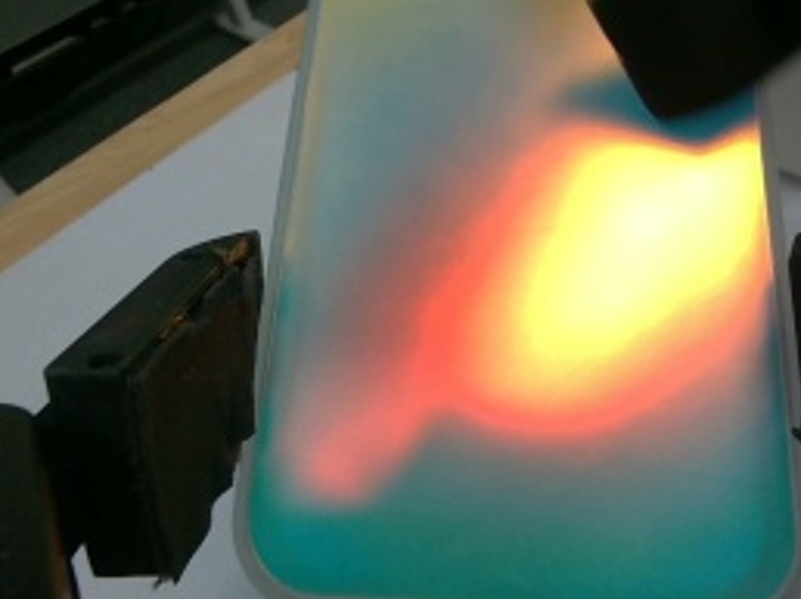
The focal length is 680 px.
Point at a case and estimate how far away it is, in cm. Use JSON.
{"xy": [526, 457], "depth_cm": 9.3}
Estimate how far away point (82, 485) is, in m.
0.067
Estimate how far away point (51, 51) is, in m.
1.946
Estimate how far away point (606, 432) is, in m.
0.093
